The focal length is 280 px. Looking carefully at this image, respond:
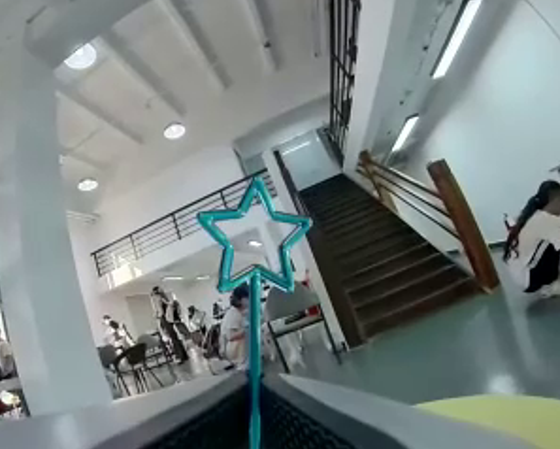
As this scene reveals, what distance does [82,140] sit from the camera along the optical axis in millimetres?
6064

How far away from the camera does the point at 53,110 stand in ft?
3.85

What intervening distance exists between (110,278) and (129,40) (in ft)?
18.46

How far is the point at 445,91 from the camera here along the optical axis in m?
3.40

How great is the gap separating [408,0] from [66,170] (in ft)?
25.65

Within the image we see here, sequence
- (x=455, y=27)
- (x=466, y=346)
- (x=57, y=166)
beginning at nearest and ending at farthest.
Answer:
(x=57, y=166)
(x=466, y=346)
(x=455, y=27)

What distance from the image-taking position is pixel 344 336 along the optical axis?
7.479ft

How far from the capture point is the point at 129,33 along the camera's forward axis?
4406mm

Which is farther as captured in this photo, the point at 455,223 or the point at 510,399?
the point at 455,223

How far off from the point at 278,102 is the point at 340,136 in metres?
2.12

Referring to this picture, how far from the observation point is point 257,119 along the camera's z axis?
7.06 meters

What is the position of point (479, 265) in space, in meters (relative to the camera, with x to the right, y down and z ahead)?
(1.741, 0.338, 2.206)

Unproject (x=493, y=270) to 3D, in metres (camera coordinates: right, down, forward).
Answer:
(1.864, 0.387, 2.171)

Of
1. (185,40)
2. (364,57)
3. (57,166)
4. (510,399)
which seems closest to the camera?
(510,399)

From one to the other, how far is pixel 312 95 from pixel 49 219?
7.09 metres

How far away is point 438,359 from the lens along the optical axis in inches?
57.53

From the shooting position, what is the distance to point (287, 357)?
2.57 m

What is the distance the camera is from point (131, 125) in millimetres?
6573

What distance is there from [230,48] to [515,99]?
225.69 inches

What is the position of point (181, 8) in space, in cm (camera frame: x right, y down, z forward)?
(-178.3, -408.7, 447.8)

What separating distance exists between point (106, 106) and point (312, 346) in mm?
6516

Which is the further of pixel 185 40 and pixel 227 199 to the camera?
pixel 227 199

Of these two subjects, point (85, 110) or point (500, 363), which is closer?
point (500, 363)
